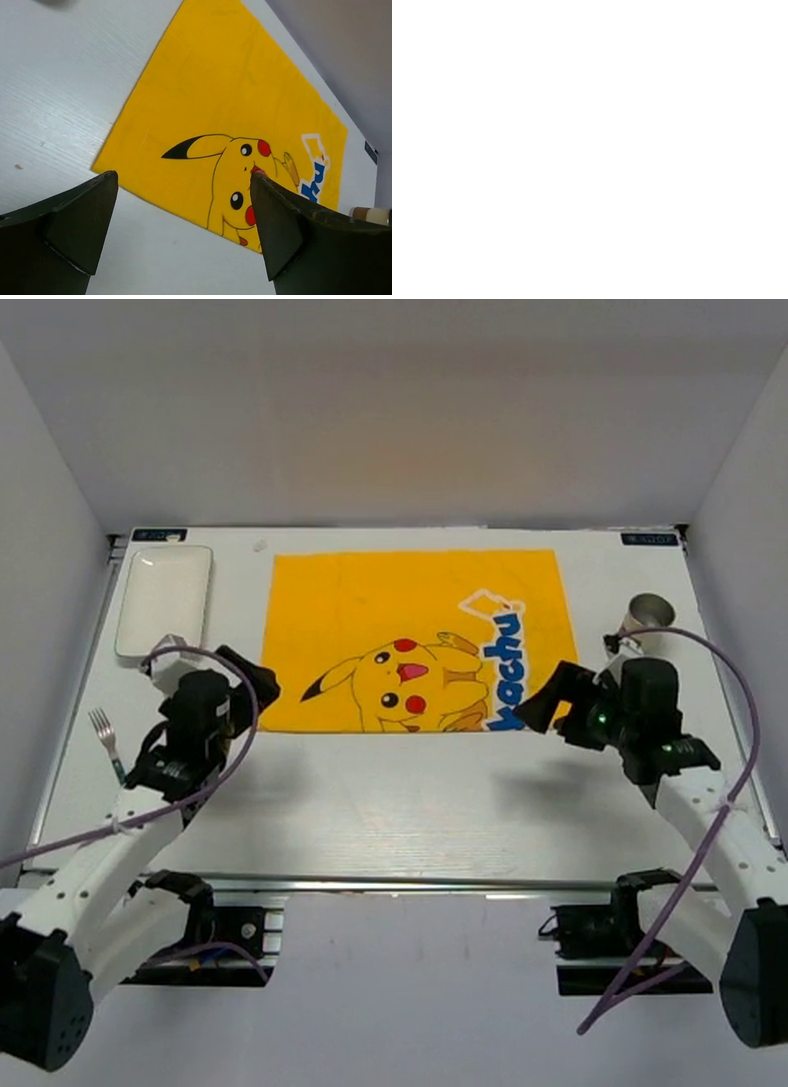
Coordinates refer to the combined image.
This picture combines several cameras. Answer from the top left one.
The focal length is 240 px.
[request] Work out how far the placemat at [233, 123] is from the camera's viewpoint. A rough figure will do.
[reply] 398 millimeters
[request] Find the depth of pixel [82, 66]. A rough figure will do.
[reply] 270 millimeters
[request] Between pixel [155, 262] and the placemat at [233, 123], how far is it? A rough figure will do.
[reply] 237 millimeters
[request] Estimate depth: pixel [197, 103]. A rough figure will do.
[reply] 358 millimeters
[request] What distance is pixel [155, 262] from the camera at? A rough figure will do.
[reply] 299 millimeters
